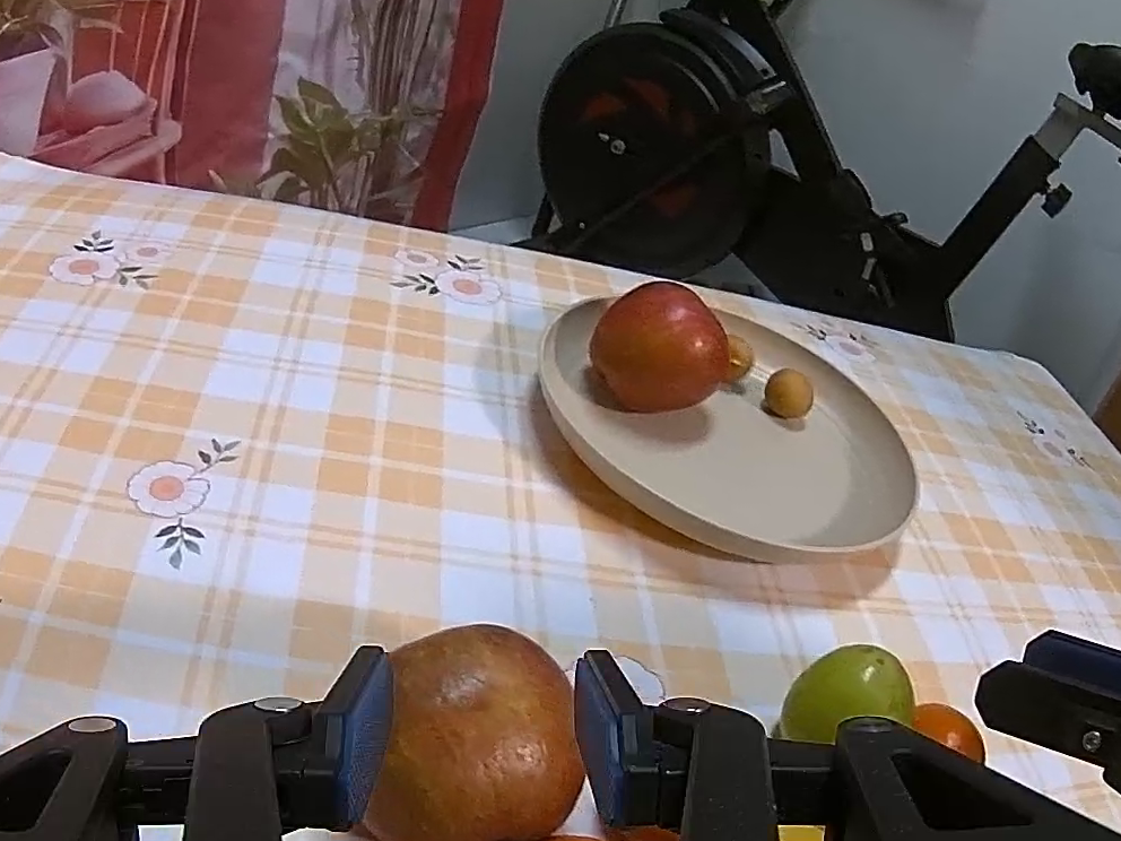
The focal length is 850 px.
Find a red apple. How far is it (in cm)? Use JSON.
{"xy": [655, 343], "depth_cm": 37.0}
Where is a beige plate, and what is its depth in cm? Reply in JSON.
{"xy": [756, 485], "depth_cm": 38.2}
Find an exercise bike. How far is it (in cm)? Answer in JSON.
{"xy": [662, 118], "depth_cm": 134.9}
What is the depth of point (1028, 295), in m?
1.264
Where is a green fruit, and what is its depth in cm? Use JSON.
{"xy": [857, 679], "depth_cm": 24.4}
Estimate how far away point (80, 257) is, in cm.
41.7
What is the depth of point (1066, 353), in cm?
124.5
